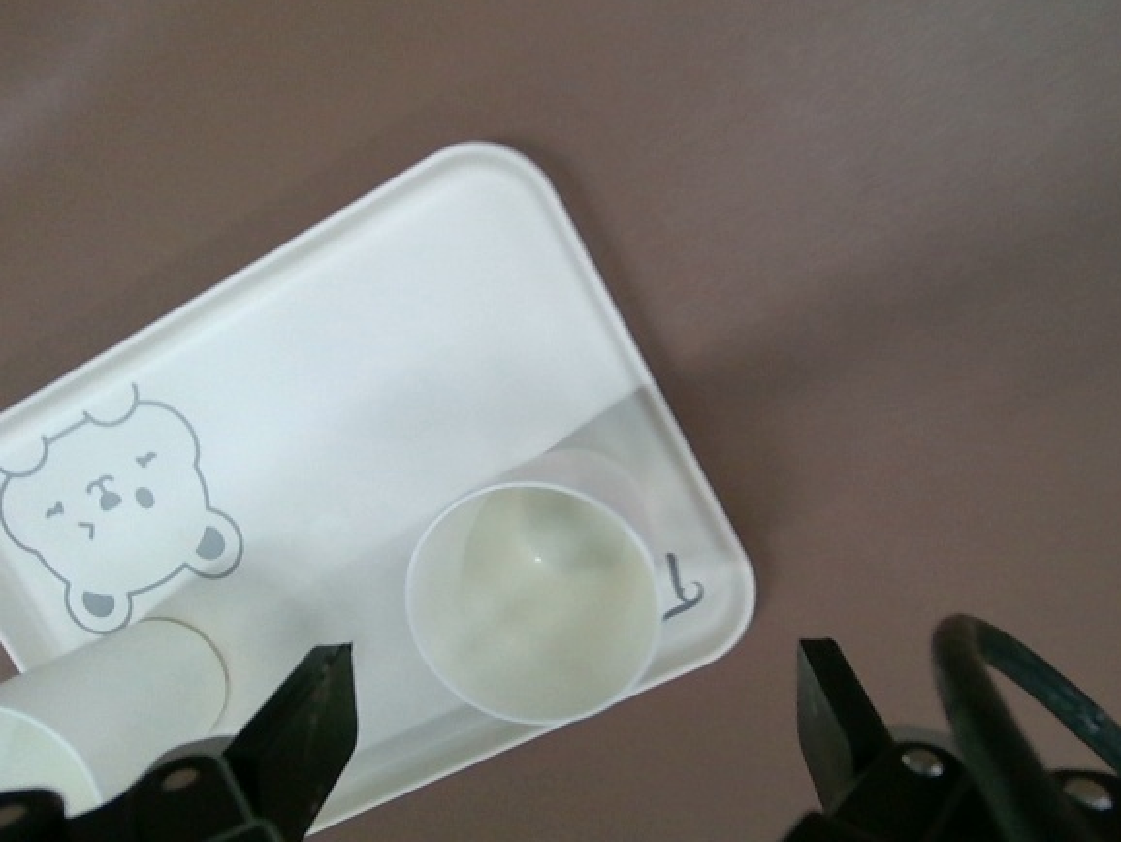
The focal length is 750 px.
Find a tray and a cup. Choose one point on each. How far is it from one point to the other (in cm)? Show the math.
Tray: at (433, 338), depth ≈ 29.8 cm
Cup: at (532, 598), depth ≈ 30.5 cm
Offset across the image ≈ 11.2 cm
Depth offset = 30.5 - 29.8 = 0.7 cm
Straight-line distance = √(offset across the image² + depth offset²) = √(11.2² + 0.7²) = 11.2 cm
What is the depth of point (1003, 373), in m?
0.281
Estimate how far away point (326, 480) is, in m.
0.312
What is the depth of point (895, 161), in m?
0.274
